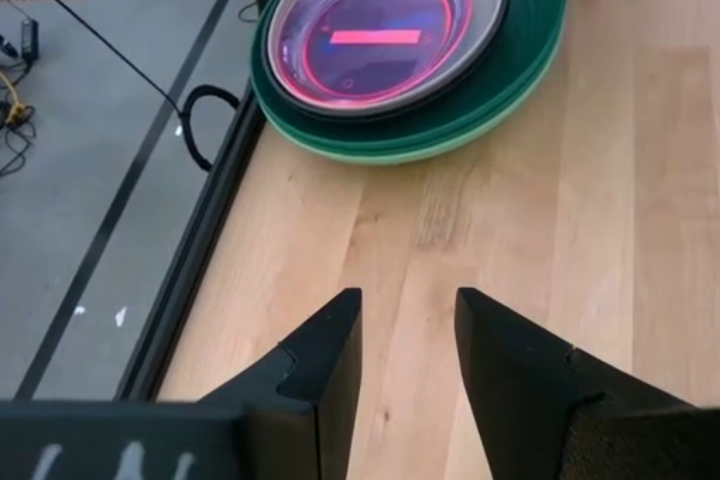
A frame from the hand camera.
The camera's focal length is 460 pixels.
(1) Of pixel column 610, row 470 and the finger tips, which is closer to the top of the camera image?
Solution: the finger tips
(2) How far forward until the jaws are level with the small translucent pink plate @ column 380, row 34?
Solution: 30.4 centimeters
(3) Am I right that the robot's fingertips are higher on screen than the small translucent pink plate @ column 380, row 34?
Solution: no
